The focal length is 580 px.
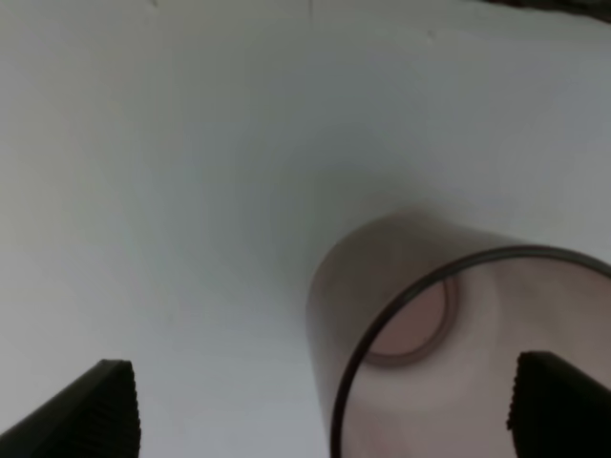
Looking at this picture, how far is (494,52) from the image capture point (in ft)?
0.637

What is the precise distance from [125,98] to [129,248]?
47 mm

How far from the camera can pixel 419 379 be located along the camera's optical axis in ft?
0.650

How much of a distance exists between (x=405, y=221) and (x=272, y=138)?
52mm

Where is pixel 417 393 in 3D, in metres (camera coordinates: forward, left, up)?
(0.198, -0.038, -0.058)

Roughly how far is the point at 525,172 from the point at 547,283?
39 mm

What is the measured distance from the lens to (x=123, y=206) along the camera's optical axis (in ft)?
0.601

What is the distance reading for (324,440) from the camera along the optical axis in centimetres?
19.5

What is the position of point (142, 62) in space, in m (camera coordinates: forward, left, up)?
(0.181, 0.050, 0.050)

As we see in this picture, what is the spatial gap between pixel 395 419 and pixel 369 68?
117mm

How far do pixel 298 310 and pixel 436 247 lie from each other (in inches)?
2.01

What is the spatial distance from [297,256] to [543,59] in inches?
4.16

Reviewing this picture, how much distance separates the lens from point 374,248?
0.634 ft

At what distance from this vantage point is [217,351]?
0.621 ft

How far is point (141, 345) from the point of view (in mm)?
186

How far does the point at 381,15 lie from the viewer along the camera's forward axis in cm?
18.9

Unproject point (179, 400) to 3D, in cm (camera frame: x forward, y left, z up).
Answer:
(18.9, 4.1, -5.7)

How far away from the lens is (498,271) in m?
0.198
